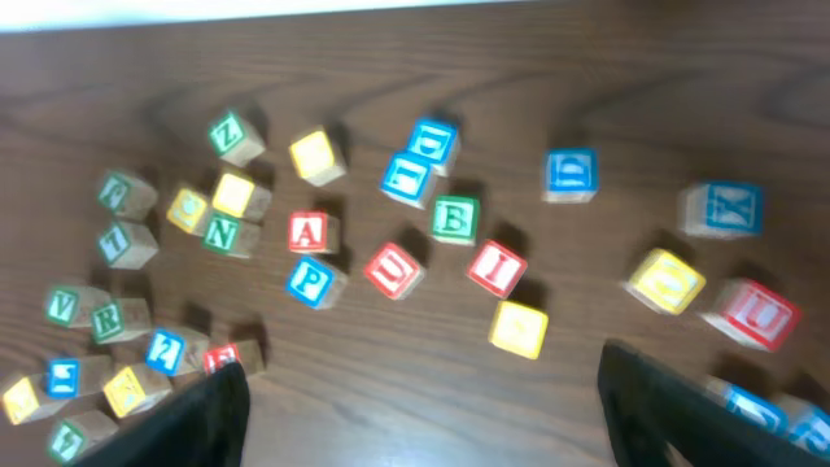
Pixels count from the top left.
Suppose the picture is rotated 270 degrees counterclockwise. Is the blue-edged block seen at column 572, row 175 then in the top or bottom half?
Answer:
bottom
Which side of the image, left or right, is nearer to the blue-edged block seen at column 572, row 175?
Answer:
right
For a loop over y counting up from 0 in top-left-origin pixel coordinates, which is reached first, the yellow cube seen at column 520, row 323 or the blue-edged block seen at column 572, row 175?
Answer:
the blue-edged block
